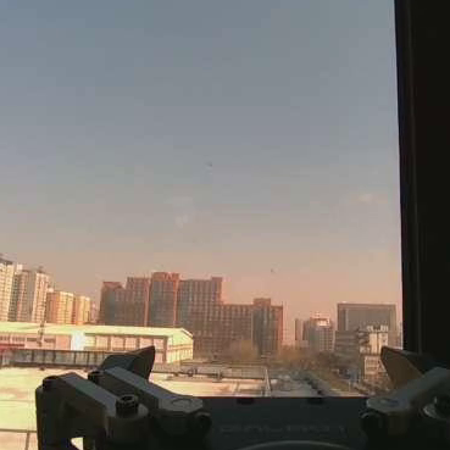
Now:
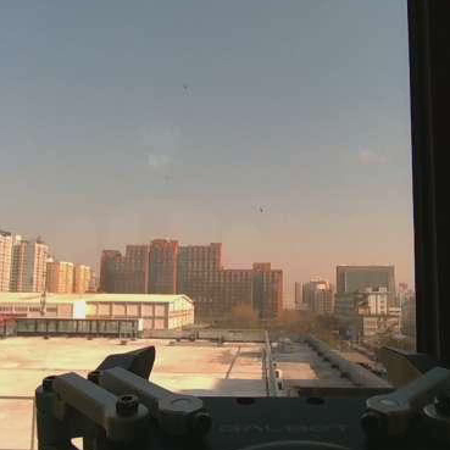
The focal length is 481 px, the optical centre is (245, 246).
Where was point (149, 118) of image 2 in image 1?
[155, 153]
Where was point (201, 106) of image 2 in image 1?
[208, 142]
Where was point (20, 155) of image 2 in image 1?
[25, 184]
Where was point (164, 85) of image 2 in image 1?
[171, 121]
